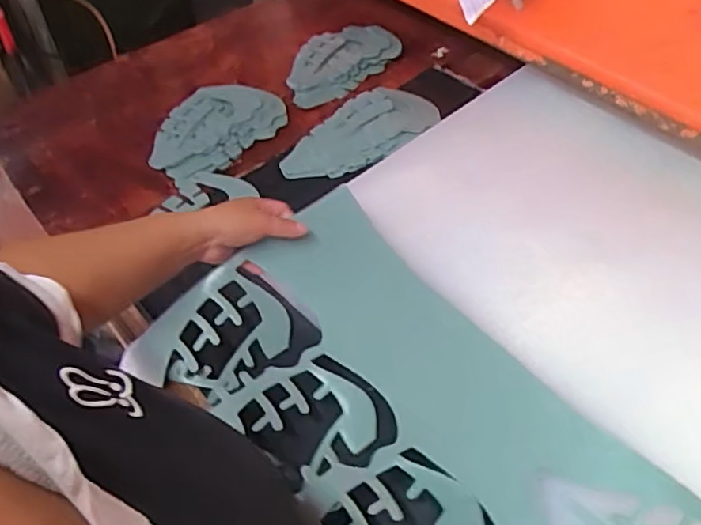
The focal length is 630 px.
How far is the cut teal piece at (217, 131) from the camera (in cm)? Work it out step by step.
Edge pixels: (151, 167), (267, 91)
True size ≈ 20.2 cm
Apparent size = √((267 - 151)² + (167 - 91)²) = 139 px
Depth = focal length × true size / apparent size = 630 × 20.2 / 139 = 91.6 cm
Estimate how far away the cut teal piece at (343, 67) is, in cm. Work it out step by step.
Edge pixels: (286, 81), (401, 42)
True size ≈ 19.8 cm
Apparent size = √((401 - 286)² + (81 - 42)²) = 121 px
Depth = focal length × true size / apparent size = 630 × 19.8 / 121 = 103.1 cm
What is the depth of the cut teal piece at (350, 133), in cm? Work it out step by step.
Edge pixels: (290, 179), (419, 95)
True size ≈ 21.4 cm
Apparent size = √((419 - 290)² + (179 - 95)²) = 154 px
Depth = focal length × true size / apparent size = 630 × 21.4 / 154 = 87.5 cm
